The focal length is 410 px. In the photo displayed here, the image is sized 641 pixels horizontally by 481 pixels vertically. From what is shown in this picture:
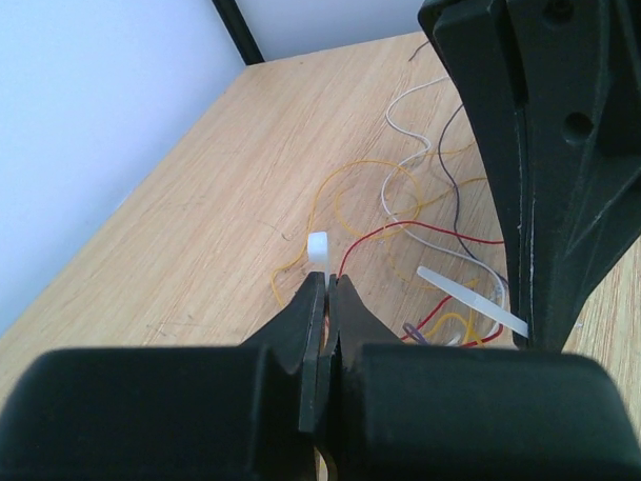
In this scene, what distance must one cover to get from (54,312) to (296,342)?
511mm

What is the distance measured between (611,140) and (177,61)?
736 mm

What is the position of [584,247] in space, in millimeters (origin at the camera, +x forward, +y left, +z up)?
(149, -97, -3)

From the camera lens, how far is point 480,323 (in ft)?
0.907

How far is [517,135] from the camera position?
13.4 centimetres

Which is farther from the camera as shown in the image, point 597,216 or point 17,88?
point 17,88

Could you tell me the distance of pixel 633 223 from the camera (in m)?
0.151

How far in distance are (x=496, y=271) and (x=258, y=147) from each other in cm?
37.0

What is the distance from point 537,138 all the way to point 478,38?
0.036 meters

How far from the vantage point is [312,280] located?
0.133 metres

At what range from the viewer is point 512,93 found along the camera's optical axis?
0.129 meters

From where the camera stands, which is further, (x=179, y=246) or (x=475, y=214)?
(x=179, y=246)

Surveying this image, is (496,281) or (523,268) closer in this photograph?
(523,268)

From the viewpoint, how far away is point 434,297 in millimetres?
305

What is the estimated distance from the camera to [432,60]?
537mm

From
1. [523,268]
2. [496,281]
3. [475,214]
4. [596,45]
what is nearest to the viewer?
[596,45]

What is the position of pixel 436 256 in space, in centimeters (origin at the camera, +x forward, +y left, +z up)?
(32.9, -9.3, -1.3)

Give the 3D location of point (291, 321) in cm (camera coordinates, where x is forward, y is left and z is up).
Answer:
(9.7, 0.7, -1.9)

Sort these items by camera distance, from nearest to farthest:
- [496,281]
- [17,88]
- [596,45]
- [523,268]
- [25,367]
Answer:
[596,45] < [523,268] < [496,281] < [25,367] < [17,88]

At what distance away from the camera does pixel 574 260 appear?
0.144m

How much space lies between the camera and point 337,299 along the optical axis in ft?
0.369

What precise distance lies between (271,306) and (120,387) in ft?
1.094

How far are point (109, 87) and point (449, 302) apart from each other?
0.597 meters
